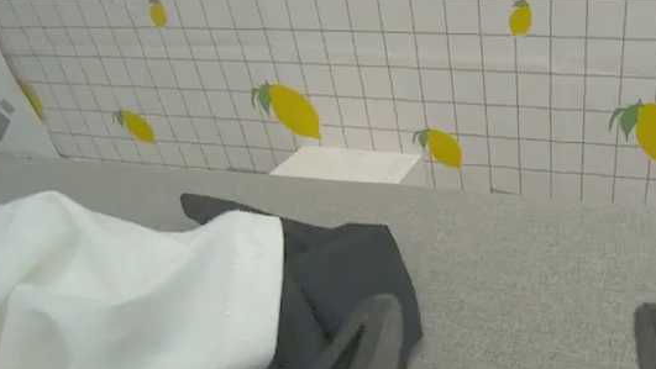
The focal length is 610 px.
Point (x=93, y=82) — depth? 126.1 cm.
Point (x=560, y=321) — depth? 26.8 cm.
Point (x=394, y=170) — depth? 96.6 cm.
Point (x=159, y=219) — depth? 44.2 cm.
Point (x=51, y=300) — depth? 23.3 cm.
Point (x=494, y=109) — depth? 89.6 cm.
